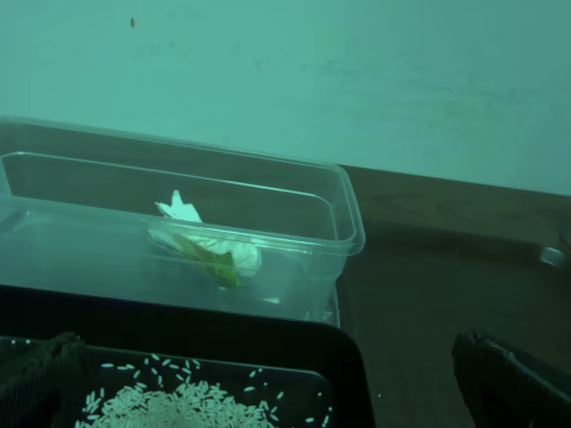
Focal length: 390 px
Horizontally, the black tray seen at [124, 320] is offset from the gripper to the left.
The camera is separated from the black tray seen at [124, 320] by 0.265 m.
